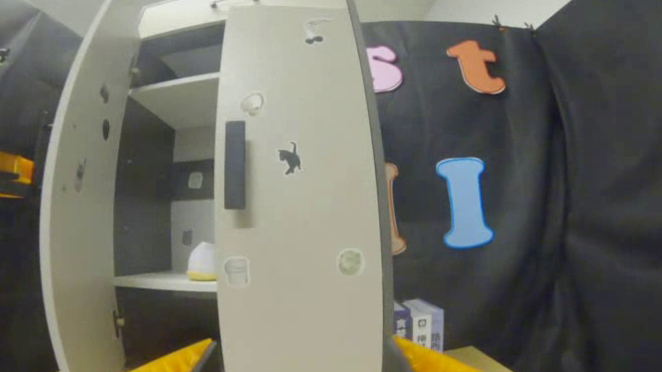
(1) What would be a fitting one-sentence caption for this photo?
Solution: A pale cabinet decorated with small stickers stands partly open in front of dark fabric with colourful cut-out letters.
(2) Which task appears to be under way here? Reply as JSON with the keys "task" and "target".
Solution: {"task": "opening or closing a door, or reaching inside", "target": "cabinet"}
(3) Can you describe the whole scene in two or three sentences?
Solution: A pale cabinet with a dark handle and small stickers, including a black cat, stands partly open and shows shelves inside. Behind it hangs dark fabric with large colourful letters, and a few books or boxes sit low down beside the cabinet. Yellow-orange gripper parts poke in at the bottom edge.
(4) Can you measure the black handle at (233, 165) to the pale shoe cabinet at (181, 6), in metres?
Solution: 0.626
(5) Find the distance between the spot at pixel (239, 160) and the camera. (in metres)
Solution: 0.435
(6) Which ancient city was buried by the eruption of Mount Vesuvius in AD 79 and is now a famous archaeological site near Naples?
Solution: The city was Pompeii.
(7) How far from the camera would you say the pale shoe cabinet at (181, 6) is, in metres?
Solution: 0.660
